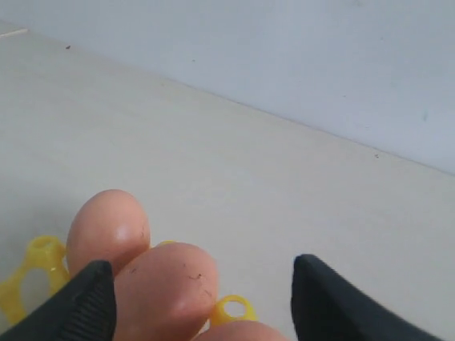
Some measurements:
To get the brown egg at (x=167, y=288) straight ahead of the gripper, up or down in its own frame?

down

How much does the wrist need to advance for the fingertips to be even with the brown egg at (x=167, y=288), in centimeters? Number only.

3.4

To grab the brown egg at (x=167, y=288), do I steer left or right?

left

